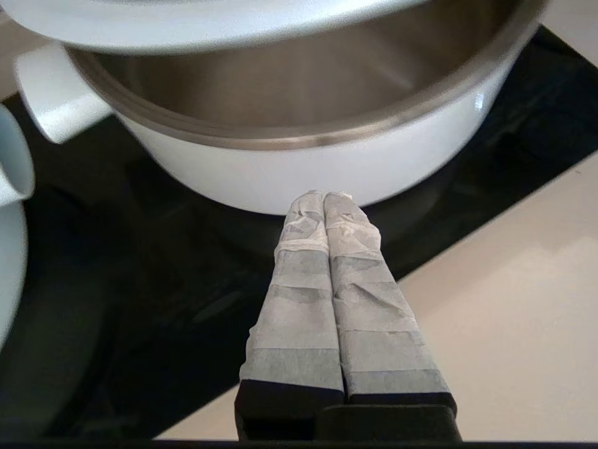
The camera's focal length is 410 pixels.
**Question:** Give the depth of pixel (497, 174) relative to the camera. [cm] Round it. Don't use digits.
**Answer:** thirty-two centimetres

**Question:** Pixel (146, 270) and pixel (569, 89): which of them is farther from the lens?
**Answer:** pixel (569, 89)

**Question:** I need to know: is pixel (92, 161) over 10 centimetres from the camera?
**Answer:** yep

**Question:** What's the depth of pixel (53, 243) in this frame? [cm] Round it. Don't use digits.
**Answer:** thirty-one centimetres

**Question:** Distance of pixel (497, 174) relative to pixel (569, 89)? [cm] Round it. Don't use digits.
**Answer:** eleven centimetres

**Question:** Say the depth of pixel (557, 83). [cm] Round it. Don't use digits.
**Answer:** thirty-five centimetres

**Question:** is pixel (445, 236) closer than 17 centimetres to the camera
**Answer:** nope

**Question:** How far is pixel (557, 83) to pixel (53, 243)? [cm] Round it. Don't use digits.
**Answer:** forty-four centimetres

